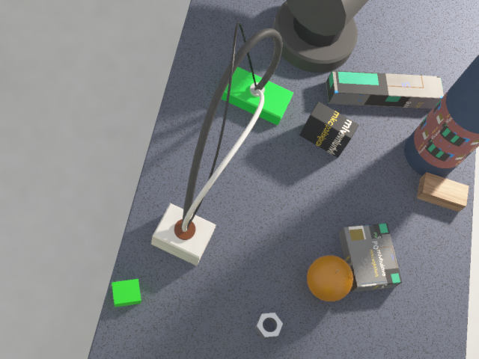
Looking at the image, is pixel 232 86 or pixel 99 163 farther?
pixel 99 163

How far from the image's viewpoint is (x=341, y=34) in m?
1.15

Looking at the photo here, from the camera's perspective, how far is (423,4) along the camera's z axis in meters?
1.25

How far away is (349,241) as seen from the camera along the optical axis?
1.00m

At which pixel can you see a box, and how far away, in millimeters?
(370, 256), 997 millimeters

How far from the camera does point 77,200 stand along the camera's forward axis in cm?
182.3

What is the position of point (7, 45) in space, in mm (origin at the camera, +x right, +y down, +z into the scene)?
(-671, -388, 1979)

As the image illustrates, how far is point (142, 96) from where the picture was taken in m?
1.99

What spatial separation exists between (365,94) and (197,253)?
0.39 m

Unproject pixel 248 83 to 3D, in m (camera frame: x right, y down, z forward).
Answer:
(0.015, -0.152, 1.086)

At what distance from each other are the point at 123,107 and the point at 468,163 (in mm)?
1110

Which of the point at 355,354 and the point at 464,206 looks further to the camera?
the point at 464,206

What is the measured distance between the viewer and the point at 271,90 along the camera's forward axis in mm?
1088

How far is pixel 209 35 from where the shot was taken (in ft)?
3.75

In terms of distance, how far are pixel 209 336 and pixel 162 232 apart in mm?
155

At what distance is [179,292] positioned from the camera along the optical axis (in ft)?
3.14

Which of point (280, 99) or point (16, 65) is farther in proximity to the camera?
point (16, 65)

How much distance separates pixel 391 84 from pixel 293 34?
0.590ft
